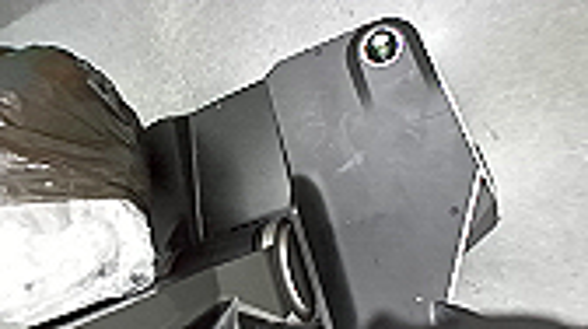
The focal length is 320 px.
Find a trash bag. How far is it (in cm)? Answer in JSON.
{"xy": [75, 250], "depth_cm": 30.7}
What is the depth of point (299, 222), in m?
0.397
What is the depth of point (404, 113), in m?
0.408
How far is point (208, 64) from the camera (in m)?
0.869
